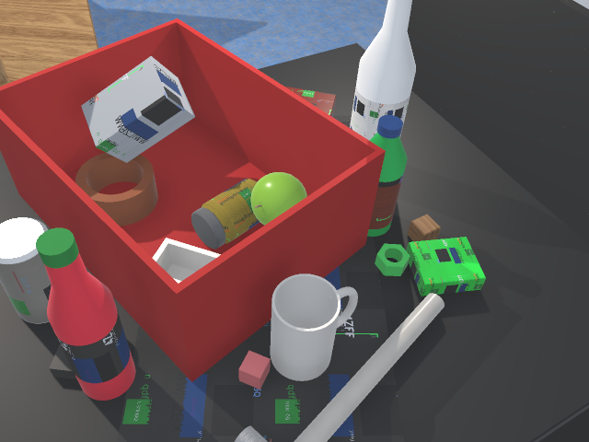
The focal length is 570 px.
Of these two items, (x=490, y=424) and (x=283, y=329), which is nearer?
(x=283, y=329)

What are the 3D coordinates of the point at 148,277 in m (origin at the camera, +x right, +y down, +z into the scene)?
(-0.142, 0.055, 0.559)

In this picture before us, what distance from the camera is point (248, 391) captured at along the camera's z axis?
64.0 cm

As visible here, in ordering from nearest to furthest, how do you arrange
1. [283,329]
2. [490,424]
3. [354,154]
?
1. [283,329]
2. [490,424]
3. [354,154]

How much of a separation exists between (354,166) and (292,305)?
17.4 centimetres

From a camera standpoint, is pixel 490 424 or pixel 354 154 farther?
pixel 354 154

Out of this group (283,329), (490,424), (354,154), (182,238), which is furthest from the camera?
(182,238)

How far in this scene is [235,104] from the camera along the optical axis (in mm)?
841

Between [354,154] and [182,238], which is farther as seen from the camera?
[182,238]

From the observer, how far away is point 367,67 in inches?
29.43

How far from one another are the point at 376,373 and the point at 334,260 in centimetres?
16.5

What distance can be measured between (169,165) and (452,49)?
55.0 centimetres

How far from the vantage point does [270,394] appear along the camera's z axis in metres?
0.639

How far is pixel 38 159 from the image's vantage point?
64.2cm

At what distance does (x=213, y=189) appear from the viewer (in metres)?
0.850

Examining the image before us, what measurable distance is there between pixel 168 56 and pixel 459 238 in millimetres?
505

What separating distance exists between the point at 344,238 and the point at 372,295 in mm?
82

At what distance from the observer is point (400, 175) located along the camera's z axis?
0.733 metres

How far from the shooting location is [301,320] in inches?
27.00

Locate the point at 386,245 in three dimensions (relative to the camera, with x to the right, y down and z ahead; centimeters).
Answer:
(12.3, 3.3, 76.9)

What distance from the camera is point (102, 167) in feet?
2.684

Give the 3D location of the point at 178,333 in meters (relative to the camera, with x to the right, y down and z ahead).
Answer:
(-0.118, 0.115, 0.584)

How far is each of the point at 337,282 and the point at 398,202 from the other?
18.2 cm
